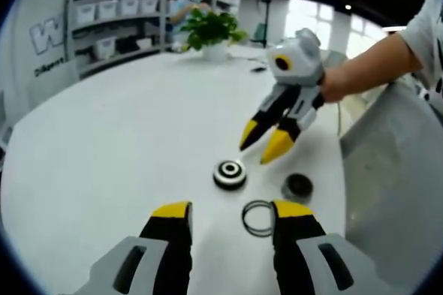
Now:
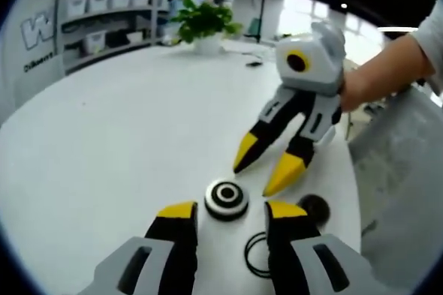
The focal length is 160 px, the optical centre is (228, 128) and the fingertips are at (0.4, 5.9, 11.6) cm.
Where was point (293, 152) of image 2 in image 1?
[282, 128]
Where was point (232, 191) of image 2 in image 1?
[233, 167]
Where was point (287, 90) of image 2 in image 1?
[281, 86]
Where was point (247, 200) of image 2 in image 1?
[245, 173]
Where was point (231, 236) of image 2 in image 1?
[232, 202]
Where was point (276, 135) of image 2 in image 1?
[273, 122]
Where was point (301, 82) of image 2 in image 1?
[287, 78]
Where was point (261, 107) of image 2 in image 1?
[261, 101]
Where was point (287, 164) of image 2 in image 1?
[277, 137]
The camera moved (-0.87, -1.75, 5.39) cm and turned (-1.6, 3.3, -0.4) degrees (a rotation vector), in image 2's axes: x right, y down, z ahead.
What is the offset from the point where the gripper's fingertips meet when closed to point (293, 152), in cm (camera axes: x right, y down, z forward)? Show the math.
Match in image 1: (282, 128)
Lens distortion: too large to triangulate
Depth ≈ 14.2 cm
Right of the camera ≈ 6.2 cm
Down from the camera ≈ 2.3 cm
Offset = (right, down, depth) - fingertips = (6.2, 2.3, 14.2) - (0.4, 5.9, 11.6) = (5.8, -3.6, 2.6) cm
If I closed now, would that point be between the fingertips? no
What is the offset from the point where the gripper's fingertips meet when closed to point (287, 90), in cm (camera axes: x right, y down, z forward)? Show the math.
Match in image 1: (281, 86)
Lens distortion: too large to triangulate
Depth ≈ 19.4 cm
Right of the camera ≈ 7.7 cm
Down from the camera ≈ -4.9 cm
Offset = (right, down, depth) - fingertips = (7.7, -4.9, 19.4) - (0.4, 5.9, 11.6) = (7.3, -10.8, 7.8) cm
If I closed now, would that point be between the fingertips? no
